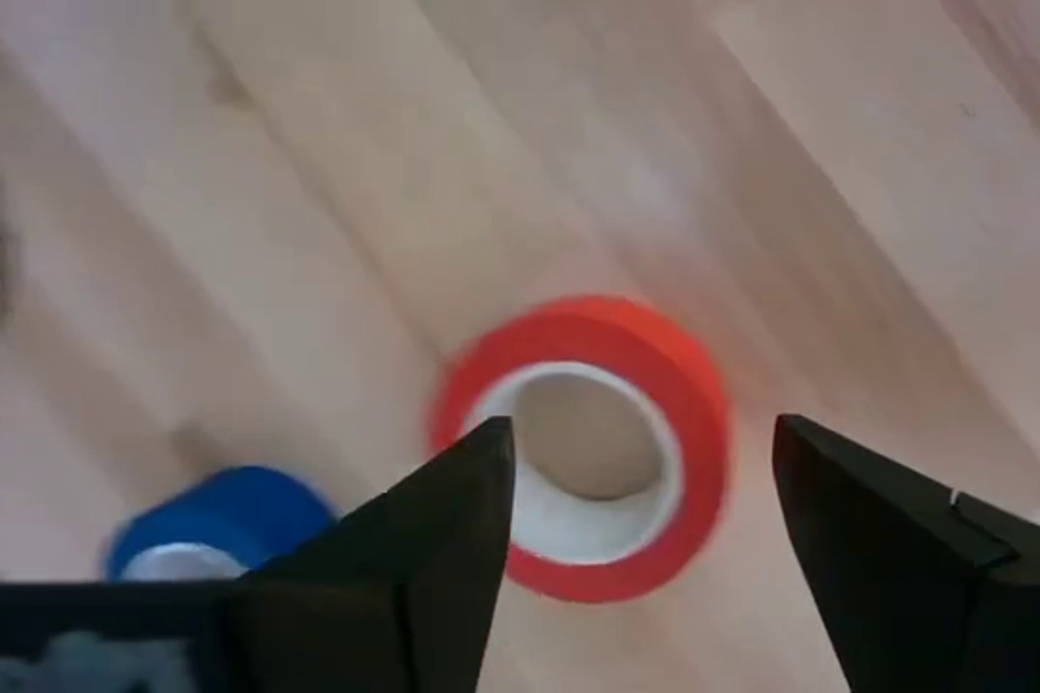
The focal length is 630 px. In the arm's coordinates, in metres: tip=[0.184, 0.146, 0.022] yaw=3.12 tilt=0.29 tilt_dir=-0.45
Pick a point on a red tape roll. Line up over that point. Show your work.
Red tape roll: pixel (703, 434)
Where the gripper would land: (683, 408)
Error right in the picture ≈ 0.004 m
Error up in the picture ≈ -0.006 m
Picture right, in the arm's axes = (cos(yaw), sin(yaw)) = (cos(3.12), sin(3.12)) = (-1.000, 0.022)
Picture up, in the arm's axes = (-sin(yaw), cos(yaw)) = (-0.022, -1.000)
Move = error right × picture right + error up × picture up = 0.004 × (-1.000, 0.022) + (-0.006) × (-0.022, -1.000) = (-0.004, 0.006) m
New position = tip + move = (0.184, 0.146) + (-0.004, 0.006) = (0.180, 0.152) m
Length of the move = √((-0.004)² + 0.006²) = 0.007 m
Lined up before the move (within 0.02 m)? 0.007 < 0.02, so yes
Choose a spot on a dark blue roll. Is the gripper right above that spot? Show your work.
Dark blue roll: pixel (214, 528)
Where the gripper would land: (683, 408)
Error right in the picture ≈ -0.116 m
Error up in the picture ≈ -0.039 m
Picture right, in the arm's axes = (cos(yaw), sin(yaw)) = (cos(3.12), sin(3.12)) = (-1.000, 0.022)
Picture up, in the arm's axes = (-sin(yaw), cos(yaw)) = (-0.022, -1.000)
Move = error right × picture right + error up × picture up = -0.116 × (-1.000, 0.022) + (-0.039) × (-0.022, -1.000) = (0.117, 0.036) m
New position = tip + move = (0.184, 0.146) + (0.117, 0.036) = (0.301, 0.182) m
Length of the move = √(0.117² + 0.036²) = 0.122 m
Lined up (within 0.02 m)? 0.122 ≥ 0.02, so no
